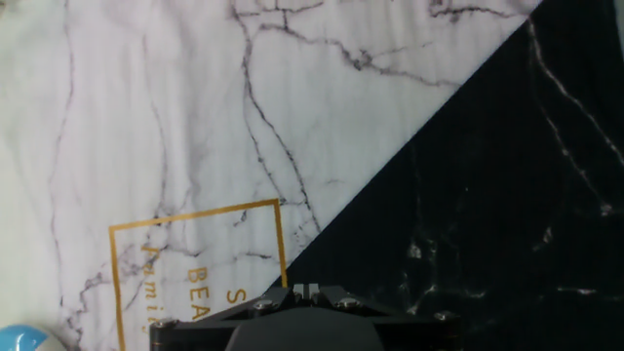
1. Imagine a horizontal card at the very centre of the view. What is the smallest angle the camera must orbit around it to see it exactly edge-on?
84 degrees
